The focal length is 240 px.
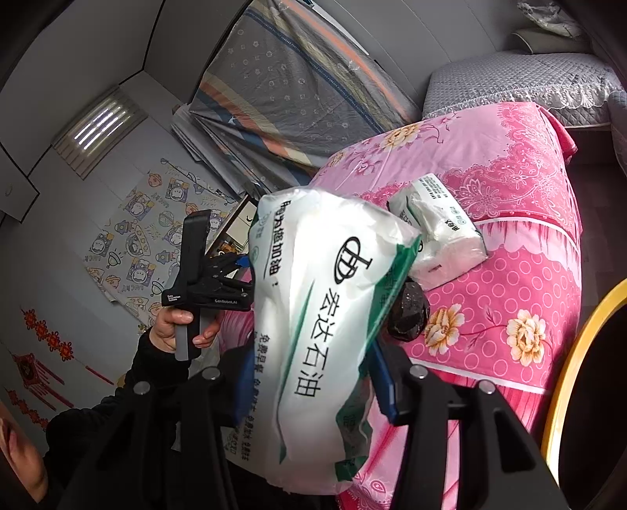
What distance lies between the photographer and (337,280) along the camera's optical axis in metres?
0.090

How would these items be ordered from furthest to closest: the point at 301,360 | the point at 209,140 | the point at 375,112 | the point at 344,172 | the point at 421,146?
1. the point at 209,140
2. the point at 375,112
3. the point at 344,172
4. the point at 421,146
5. the point at 301,360

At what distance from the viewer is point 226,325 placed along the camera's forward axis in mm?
600

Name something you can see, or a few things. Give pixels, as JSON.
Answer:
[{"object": "yellow-rimmed bin", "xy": [568, 361]}]

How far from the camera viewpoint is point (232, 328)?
56.1cm

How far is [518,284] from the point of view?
0.173 metres

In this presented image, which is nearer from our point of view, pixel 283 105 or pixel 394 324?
pixel 394 324

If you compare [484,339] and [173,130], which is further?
[173,130]

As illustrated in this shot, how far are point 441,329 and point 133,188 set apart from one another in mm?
2855

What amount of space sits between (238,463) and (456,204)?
0.293 metres

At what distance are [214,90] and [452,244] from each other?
2.171 metres

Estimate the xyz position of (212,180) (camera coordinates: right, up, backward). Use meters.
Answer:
(-1.199, 1.024, -2.543)

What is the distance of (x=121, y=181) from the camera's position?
188.3cm

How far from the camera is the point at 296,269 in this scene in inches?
3.53

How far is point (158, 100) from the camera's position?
2067 millimetres

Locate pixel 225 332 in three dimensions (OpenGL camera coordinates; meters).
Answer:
(-0.235, -0.174, -0.594)

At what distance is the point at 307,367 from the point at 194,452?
51 mm

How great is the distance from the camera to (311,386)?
3.27 inches
